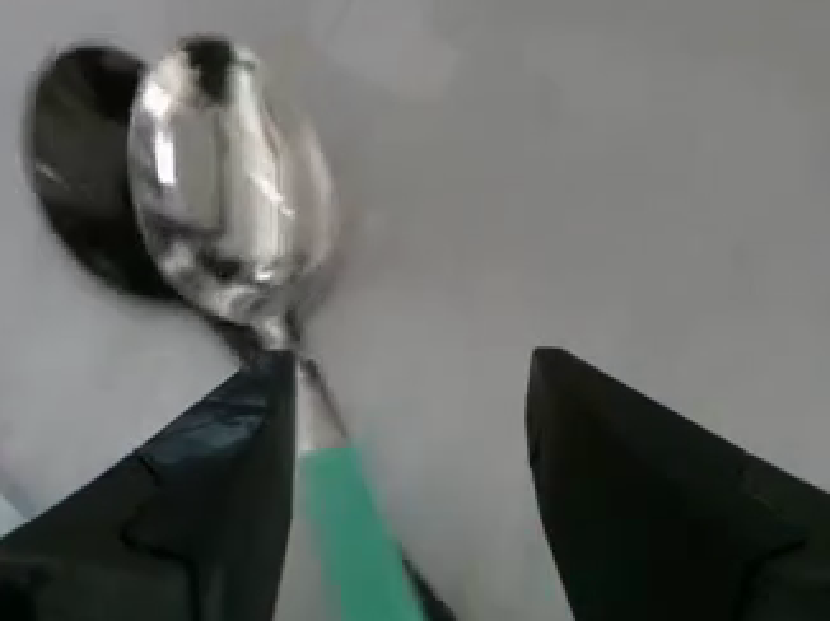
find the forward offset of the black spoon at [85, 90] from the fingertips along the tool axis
3.7 in
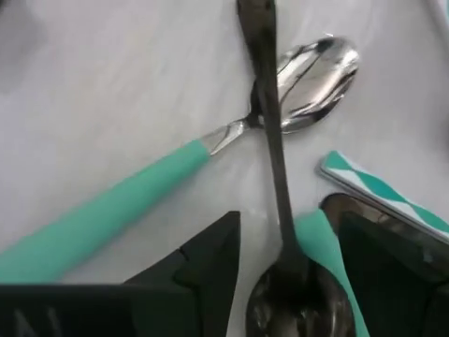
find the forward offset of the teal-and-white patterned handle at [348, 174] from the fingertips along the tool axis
1.3 in
